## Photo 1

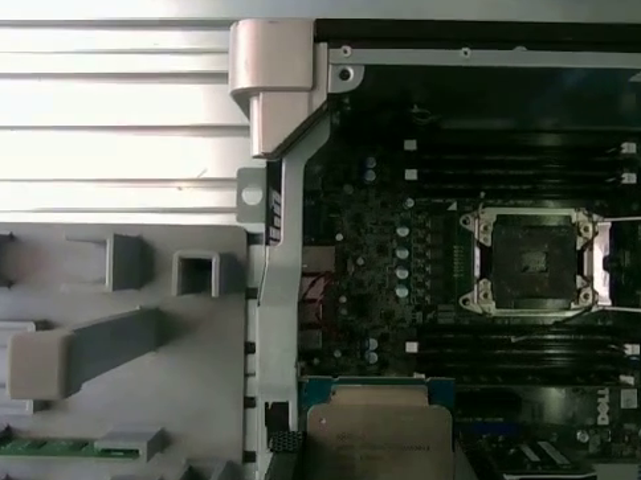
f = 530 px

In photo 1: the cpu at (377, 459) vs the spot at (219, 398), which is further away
the spot at (219, 398)

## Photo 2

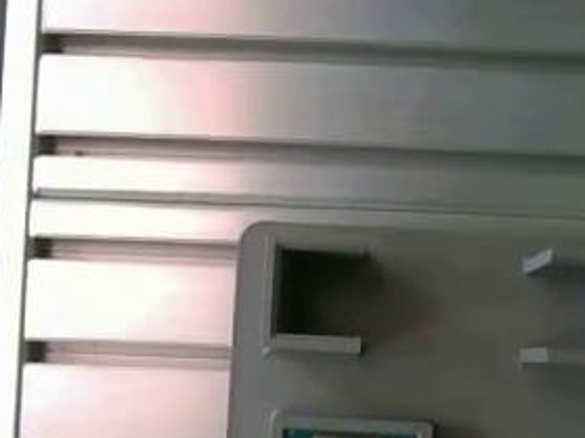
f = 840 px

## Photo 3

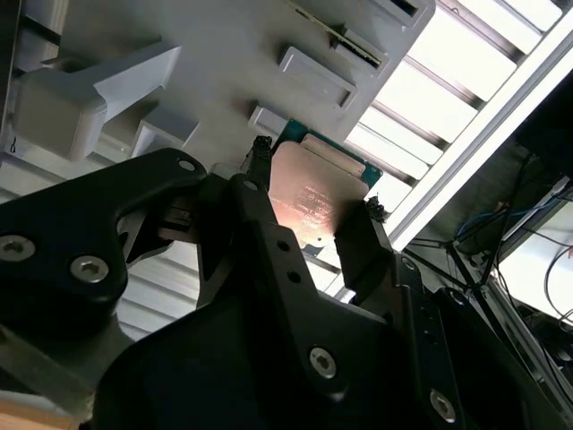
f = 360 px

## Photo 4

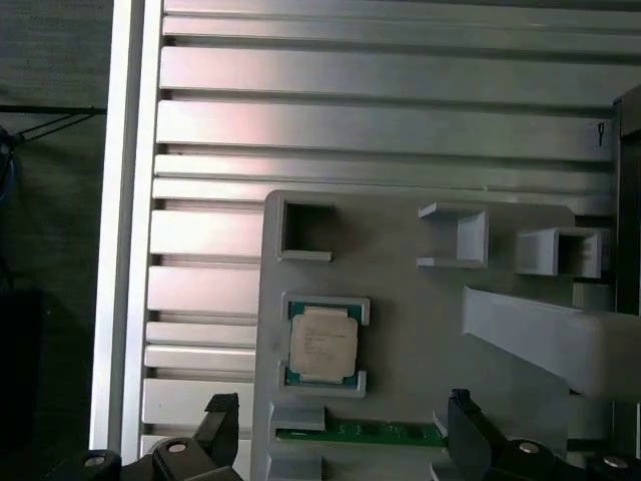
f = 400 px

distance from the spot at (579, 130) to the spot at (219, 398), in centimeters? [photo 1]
~31.6 cm

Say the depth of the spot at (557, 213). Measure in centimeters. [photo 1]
~35.5 cm

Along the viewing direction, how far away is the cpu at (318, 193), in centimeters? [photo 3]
~14.7 cm

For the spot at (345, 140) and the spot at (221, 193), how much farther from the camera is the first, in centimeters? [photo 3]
~17.8 cm

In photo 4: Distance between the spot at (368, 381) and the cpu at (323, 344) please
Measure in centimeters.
~4.5 cm

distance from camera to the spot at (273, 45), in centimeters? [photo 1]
~21.8 cm

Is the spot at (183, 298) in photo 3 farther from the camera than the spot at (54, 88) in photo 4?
no

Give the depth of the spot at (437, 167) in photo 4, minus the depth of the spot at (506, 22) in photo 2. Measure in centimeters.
-4.4 cm

